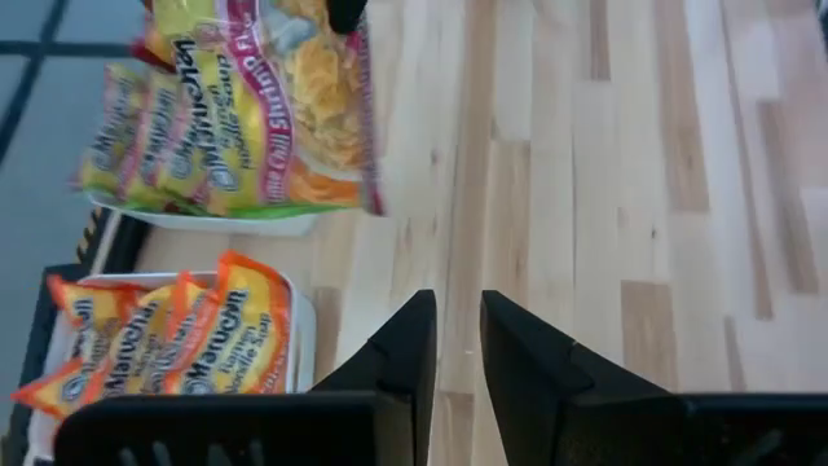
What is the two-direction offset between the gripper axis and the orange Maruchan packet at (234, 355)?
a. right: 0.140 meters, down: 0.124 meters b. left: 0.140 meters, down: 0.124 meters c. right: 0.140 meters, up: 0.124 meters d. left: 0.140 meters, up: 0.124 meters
b
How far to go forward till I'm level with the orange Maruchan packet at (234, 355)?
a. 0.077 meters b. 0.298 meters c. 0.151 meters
c
